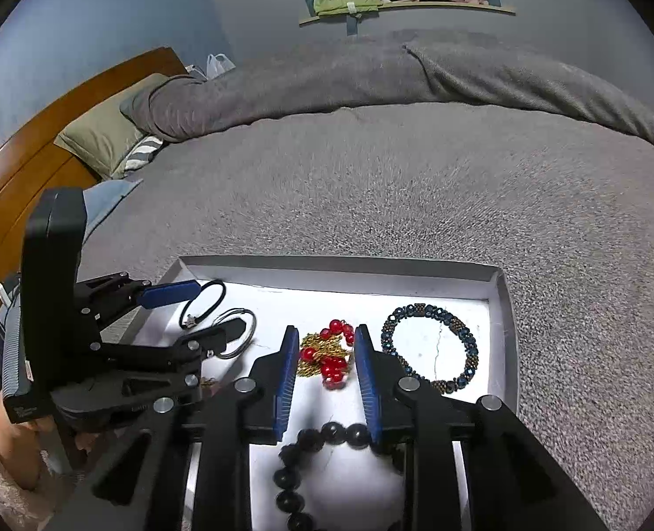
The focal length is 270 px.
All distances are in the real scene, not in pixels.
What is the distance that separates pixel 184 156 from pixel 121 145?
0.472 meters

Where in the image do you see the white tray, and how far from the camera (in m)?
(501, 288), 0.135 m

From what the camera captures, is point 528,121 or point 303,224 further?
point 528,121

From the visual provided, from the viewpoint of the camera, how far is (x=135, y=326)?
21.1 cm

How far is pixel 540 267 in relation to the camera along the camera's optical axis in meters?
0.164

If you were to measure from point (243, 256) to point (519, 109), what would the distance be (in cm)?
56.9

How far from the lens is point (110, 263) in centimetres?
38.1

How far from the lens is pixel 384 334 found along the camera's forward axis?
0.170 meters

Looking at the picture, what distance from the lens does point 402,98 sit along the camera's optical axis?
1.545ft

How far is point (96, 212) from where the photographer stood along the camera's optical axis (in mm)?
558

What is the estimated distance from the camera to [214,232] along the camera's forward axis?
32.5cm

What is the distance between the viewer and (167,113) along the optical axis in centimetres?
76.3

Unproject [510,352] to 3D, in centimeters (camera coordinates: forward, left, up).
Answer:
(10.9, -9.3, -4.4)

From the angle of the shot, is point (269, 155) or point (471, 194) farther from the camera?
point (269, 155)

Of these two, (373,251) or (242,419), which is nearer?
(242,419)

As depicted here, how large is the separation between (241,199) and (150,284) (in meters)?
0.210

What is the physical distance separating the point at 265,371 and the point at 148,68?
176.5cm

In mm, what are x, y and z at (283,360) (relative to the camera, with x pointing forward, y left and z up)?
(95, 16, -35)
